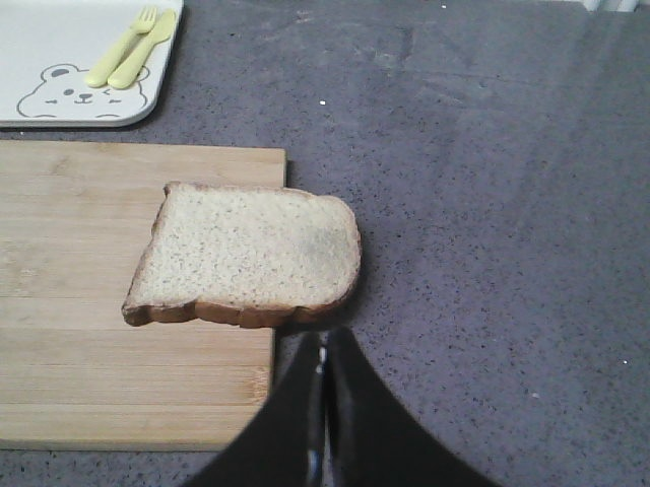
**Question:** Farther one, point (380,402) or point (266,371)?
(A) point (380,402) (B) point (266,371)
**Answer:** (B) point (266,371)

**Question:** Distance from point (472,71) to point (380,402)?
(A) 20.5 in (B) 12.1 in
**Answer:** (A) 20.5 in

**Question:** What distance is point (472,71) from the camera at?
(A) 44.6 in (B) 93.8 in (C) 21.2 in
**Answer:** (C) 21.2 in

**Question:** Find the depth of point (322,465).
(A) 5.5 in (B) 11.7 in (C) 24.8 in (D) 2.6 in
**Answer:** (D) 2.6 in

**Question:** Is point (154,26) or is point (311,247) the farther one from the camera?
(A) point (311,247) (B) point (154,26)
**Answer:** (B) point (154,26)

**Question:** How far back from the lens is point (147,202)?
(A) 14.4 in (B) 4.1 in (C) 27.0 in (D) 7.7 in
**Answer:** (A) 14.4 in

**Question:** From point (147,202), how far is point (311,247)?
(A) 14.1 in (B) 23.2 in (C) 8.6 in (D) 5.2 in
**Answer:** (D) 5.2 in

